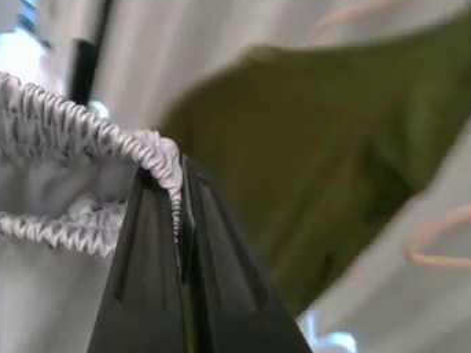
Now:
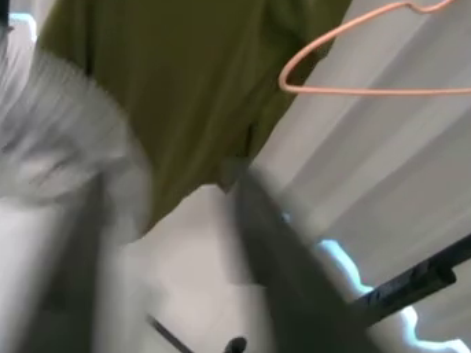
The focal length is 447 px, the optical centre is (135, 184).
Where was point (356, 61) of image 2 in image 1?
[440, 186]
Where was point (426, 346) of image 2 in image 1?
out of view
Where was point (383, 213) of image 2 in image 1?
out of view
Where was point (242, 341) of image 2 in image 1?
out of view
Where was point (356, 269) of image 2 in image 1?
out of view
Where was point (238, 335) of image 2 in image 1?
out of view
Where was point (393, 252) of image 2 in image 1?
out of view
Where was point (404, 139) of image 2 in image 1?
out of view
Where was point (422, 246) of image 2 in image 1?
out of view
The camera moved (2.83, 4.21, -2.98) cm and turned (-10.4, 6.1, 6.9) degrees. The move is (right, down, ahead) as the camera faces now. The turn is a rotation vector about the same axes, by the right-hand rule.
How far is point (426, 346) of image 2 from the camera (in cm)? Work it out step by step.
Same point in image 1: out of view, so can't triangulate
Estimated depth ~ 130.2 cm
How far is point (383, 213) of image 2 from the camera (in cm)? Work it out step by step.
Same point in image 1: out of view, so can't triangulate
Estimated depth ~ 121.7 cm
